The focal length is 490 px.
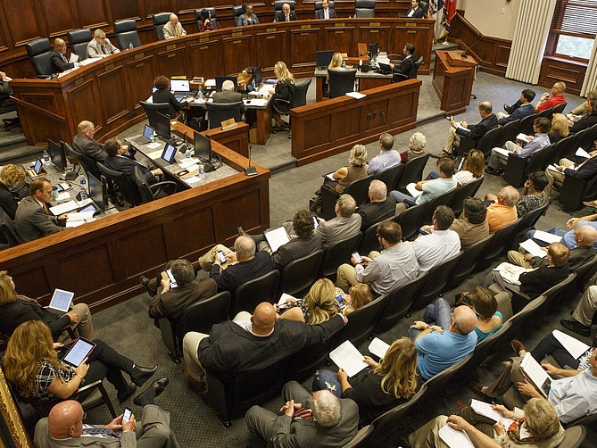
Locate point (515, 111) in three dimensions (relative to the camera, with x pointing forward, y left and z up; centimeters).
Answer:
(752, -335, 174)

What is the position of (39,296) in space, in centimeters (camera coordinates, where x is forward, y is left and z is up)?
(430, 225, -63)

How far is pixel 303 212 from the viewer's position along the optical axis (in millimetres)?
4195

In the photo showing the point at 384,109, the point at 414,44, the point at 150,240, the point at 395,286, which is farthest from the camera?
the point at 414,44

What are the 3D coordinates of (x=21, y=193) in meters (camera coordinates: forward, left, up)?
(5.04, 2.82, 0.31)

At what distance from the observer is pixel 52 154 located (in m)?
5.84

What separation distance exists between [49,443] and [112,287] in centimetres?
224

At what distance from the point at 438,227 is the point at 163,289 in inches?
94.8

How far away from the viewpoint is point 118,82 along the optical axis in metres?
8.21

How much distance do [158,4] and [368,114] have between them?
227 inches

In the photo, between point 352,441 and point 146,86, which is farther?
point 146,86

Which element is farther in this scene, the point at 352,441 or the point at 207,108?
the point at 207,108

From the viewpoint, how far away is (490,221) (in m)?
4.78

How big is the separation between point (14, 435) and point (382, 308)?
9.97ft

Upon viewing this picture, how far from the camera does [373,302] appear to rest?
12.1 ft

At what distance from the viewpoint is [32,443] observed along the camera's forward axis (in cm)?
270

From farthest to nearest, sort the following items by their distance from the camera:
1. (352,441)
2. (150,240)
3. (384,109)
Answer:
(384,109), (150,240), (352,441)

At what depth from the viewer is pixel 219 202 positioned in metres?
5.13

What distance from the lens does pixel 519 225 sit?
491 cm

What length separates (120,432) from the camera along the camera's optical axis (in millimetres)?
3018

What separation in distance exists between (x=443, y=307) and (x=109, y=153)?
12.6ft

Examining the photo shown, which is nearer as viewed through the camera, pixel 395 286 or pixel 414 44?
pixel 395 286

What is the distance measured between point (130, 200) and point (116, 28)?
5.58 meters
